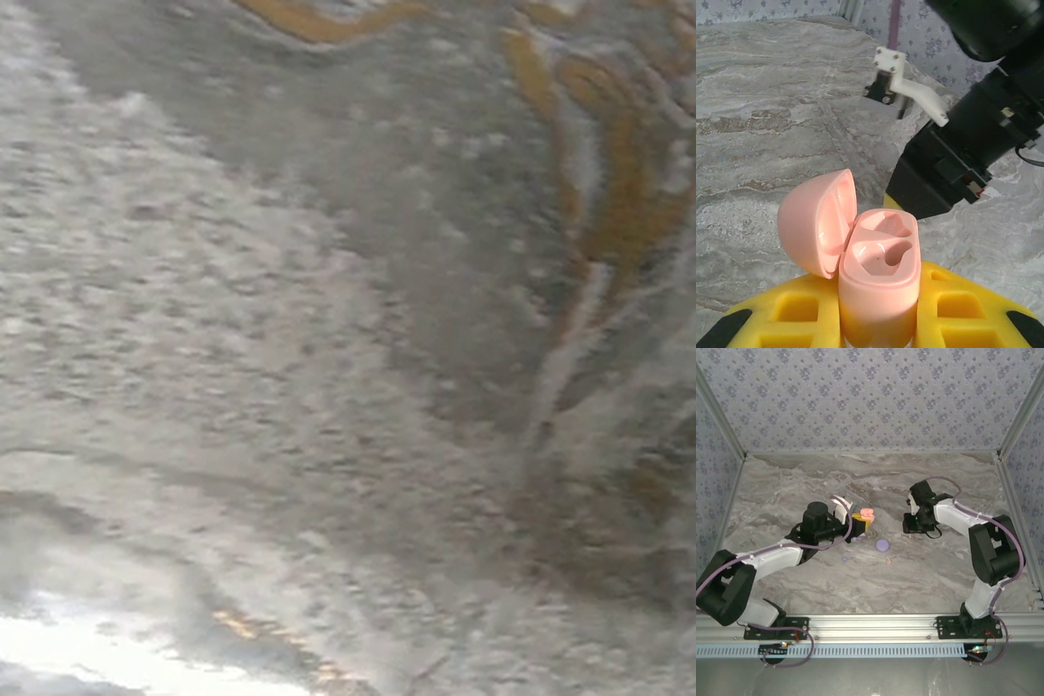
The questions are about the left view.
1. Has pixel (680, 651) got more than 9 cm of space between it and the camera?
yep
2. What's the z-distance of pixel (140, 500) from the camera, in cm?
Pixel (140, 500) sits about 12.3 cm away.
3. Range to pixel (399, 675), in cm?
Approximately 11.8 cm.
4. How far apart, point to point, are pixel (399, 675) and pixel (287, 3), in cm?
They're about 8.3 cm apart.
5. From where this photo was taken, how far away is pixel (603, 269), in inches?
Maybe 4.2 in.
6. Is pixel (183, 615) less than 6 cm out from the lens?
nope
